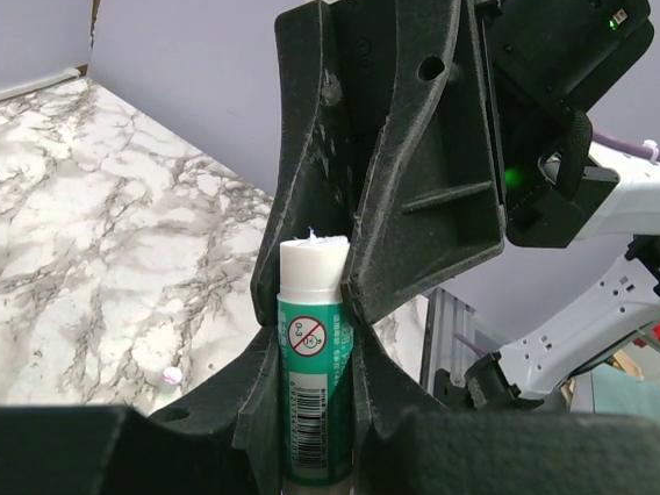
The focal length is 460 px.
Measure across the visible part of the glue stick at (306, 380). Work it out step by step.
Actual size ≈ 1.4 cm
Endpoints: (281, 380), (350, 380)
Apparent size = 350 - 281 = 69 px
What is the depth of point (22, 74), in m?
0.67
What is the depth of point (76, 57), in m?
0.76
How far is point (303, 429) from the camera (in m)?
0.11
